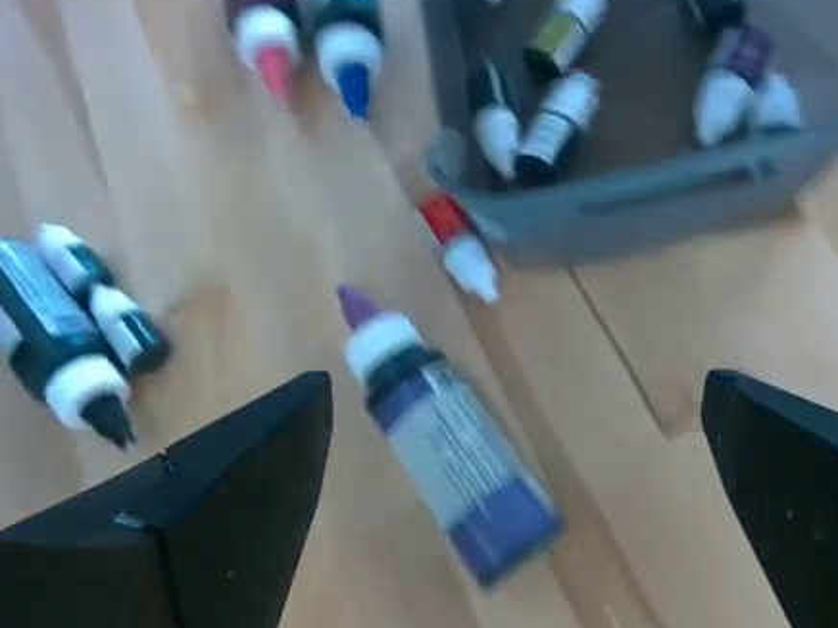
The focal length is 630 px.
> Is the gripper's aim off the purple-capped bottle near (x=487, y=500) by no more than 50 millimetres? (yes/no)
no
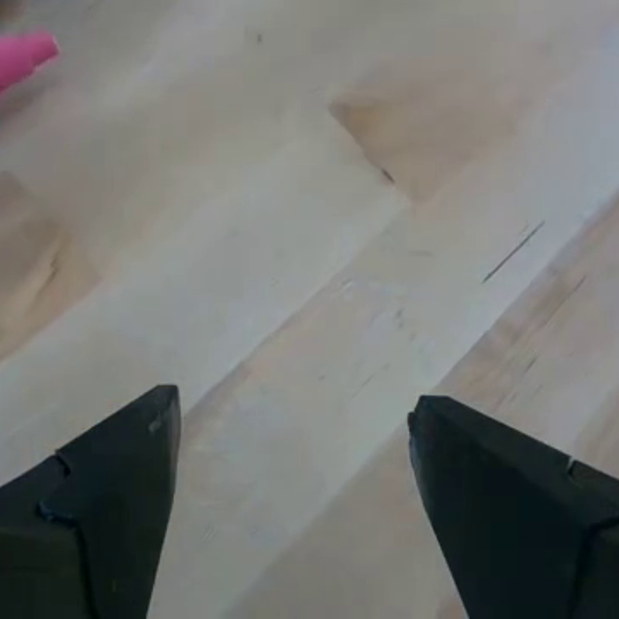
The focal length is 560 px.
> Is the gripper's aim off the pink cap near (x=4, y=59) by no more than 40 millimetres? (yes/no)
no
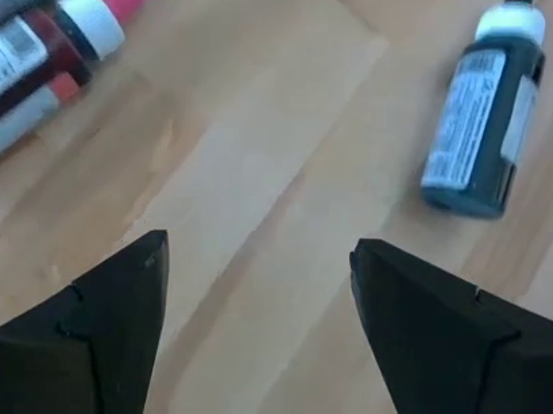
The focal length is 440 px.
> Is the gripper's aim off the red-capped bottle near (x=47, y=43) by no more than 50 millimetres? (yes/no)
no
